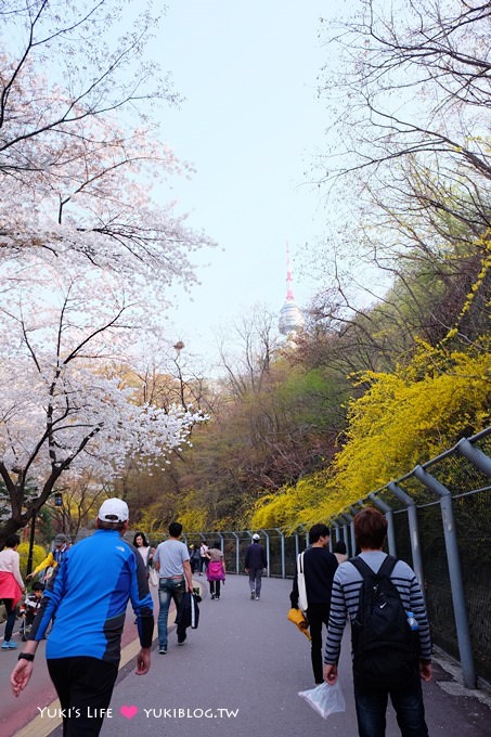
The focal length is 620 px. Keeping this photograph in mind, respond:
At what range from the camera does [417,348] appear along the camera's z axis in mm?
12461

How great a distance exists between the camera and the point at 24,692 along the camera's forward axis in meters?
6.46

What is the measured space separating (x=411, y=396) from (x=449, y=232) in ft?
12.1

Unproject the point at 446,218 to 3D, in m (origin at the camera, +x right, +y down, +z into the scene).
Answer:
(3.92, -2.93, 12.05)

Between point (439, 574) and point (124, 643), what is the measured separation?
4.84 m

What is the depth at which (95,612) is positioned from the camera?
3379mm

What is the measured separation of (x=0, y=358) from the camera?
725 inches

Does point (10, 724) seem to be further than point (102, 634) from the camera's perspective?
Yes

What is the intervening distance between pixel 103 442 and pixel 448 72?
1593 centimetres

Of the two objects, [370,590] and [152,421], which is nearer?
[370,590]

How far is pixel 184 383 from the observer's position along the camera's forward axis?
48781 millimetres

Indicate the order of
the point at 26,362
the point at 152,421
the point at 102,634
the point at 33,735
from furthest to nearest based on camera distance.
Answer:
the point at 152,421 → the point at 26,362 → the point at 33,735 → the point at 102,634

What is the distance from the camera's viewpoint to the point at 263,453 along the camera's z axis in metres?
33.8

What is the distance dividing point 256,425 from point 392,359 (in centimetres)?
1940

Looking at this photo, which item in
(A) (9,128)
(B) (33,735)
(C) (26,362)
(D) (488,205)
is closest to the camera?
(B) (33,735)

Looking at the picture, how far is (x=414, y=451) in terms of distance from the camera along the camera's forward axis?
10328 mm

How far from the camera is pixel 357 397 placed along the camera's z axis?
21391 mm

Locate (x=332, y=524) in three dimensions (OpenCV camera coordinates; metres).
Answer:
(2.17, 3.90, 15.45)

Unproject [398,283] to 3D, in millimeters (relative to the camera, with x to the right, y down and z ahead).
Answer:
(4210, -2344, 16984)

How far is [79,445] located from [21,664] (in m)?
16.2

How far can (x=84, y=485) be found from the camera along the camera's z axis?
167 feet

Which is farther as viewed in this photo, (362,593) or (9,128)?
(9,128)

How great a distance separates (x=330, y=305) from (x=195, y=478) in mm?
22874
